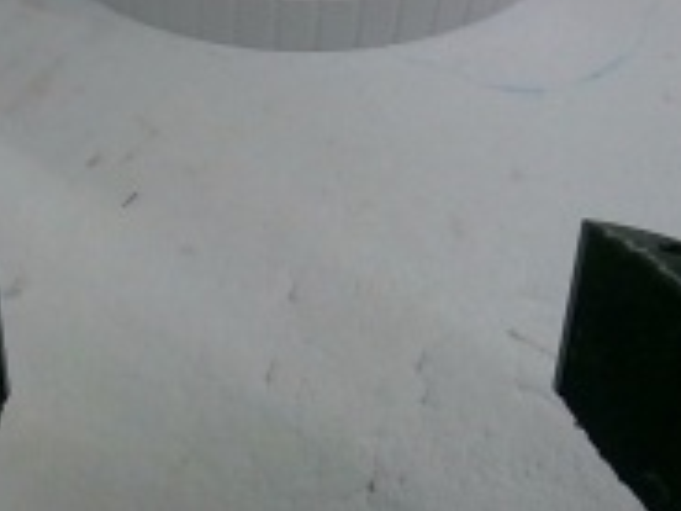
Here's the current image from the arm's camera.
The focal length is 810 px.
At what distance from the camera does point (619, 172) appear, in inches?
roughly 7.5 in
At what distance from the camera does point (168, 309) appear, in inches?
roughly 6.1 in
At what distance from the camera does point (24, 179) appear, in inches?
roughly 6.8 in
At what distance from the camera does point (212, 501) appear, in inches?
roughly 5.2 in
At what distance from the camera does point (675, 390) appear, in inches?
roughly 3.6 in
